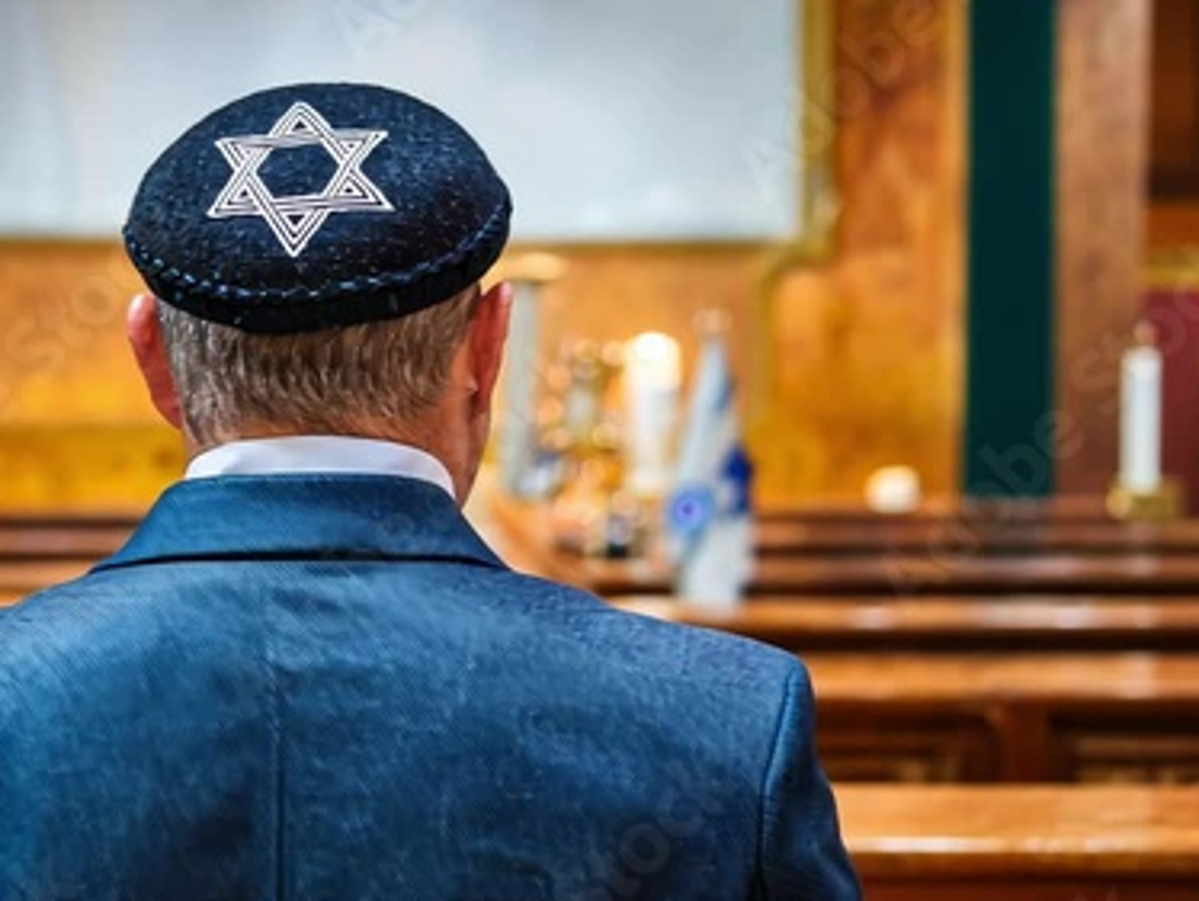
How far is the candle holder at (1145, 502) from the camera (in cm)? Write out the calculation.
Endpoints: (1105, 498), (1183, 498)
Actual size ~ 24.9 cm
Size in the image = 1183 - 1105 = 78 px
Focal length ~ 2350 px
Depth = focal length * actual size / size in the image = 2350 * 24.9 / 78 = 750.2 cm
